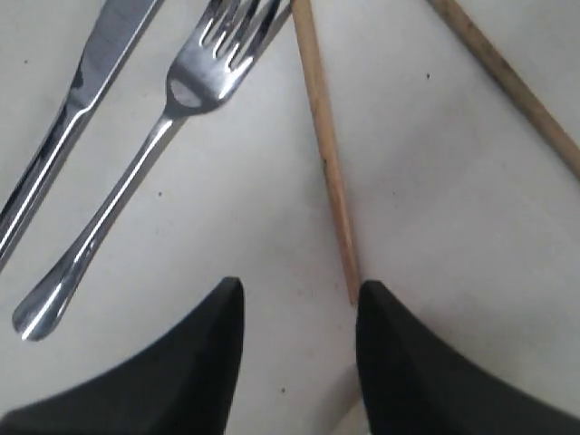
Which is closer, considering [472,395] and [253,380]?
[472,395]

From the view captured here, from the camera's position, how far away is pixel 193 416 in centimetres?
7.5

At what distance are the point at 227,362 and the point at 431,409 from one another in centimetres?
5.4

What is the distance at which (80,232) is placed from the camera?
0.202 metres

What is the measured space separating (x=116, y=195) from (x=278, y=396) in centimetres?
11.9

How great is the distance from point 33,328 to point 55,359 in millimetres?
19

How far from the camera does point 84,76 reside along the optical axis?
0.598 ft

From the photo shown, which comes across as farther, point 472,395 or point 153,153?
point 153,153

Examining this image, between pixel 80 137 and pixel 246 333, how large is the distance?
0.112 meters

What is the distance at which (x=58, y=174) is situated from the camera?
0.641 ft

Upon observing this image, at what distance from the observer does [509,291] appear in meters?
0.183

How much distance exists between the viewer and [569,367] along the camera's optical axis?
0.189m

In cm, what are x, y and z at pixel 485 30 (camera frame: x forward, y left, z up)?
(15.9, -6.9, 6.0)

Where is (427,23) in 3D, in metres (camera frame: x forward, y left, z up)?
(0.161, -0.049, 0.063)

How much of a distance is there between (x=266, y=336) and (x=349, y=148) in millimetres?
94

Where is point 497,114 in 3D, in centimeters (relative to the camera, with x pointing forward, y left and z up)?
(16.6, -7.7, 3.2)

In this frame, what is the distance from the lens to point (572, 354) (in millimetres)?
187

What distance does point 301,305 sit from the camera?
0.649ft

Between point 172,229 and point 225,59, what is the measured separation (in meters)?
0.076

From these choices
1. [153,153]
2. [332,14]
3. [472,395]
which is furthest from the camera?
[153,153]

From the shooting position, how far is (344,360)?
0.202m

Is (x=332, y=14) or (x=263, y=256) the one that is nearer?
(x=332, y=14)

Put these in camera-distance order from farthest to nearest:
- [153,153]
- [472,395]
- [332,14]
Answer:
1. [153,153]
2. [332,14]
3. [472,395]
